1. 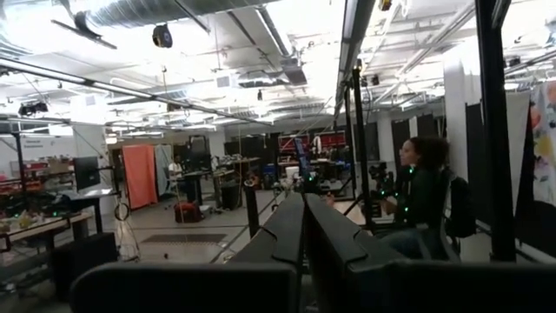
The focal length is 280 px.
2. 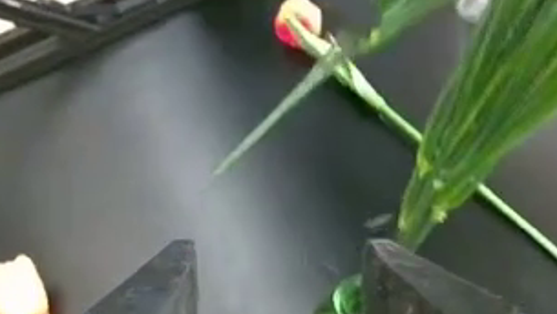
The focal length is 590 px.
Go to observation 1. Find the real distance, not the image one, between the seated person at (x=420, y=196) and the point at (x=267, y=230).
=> about 200 cm
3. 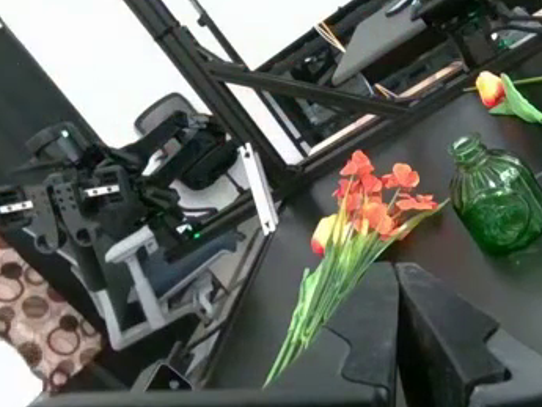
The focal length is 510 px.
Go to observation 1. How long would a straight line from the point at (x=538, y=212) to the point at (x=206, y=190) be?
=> about 547 cm
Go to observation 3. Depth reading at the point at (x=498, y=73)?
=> about 65 cm
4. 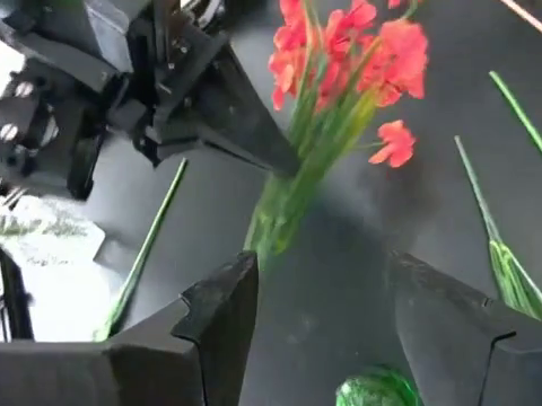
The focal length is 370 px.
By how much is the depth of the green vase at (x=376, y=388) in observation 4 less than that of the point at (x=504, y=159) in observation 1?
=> 35 cm
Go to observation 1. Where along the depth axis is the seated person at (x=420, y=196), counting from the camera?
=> about 183 cm
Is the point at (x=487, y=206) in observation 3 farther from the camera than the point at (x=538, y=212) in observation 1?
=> no
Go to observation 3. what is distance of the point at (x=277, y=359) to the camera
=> about 44 cm
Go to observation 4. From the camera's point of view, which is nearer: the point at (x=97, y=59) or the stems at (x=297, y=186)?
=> the point at (x=97, y=59)
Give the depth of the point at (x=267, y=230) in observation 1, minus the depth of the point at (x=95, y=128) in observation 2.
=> -42 cm
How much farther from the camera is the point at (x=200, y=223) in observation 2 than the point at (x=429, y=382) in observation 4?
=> 33 cm
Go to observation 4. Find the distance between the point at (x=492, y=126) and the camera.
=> about 31 cm
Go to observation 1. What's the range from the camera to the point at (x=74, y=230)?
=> about 331 cm
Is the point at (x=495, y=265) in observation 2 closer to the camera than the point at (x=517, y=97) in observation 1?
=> yes
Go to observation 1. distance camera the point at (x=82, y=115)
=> about 487 cm
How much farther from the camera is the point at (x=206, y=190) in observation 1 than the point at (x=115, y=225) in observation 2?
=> 584 cm
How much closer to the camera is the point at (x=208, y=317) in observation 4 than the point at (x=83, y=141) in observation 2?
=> 42 cm
